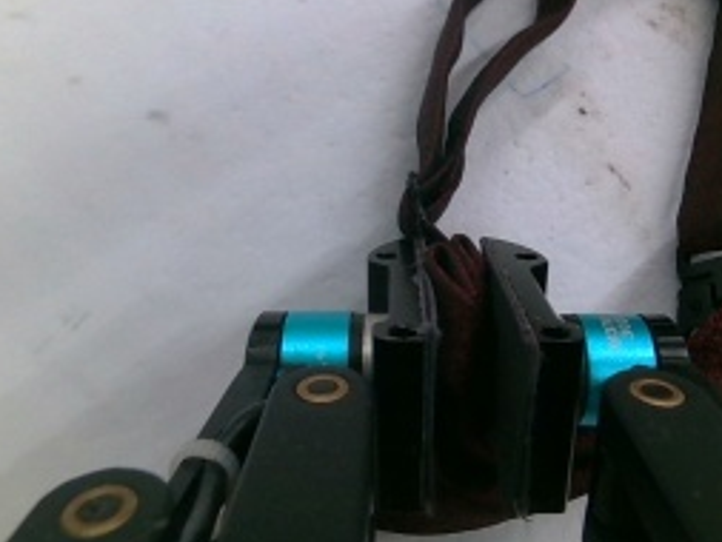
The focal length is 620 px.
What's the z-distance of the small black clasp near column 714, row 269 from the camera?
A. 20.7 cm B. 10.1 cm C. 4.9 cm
B.
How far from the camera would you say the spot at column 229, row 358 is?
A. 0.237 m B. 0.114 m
B.
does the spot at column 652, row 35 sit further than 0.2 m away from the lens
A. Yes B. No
B.
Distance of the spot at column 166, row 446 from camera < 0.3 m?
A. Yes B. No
A.
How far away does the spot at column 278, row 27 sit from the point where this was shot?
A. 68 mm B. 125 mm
B.
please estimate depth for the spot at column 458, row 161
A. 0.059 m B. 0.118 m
B.
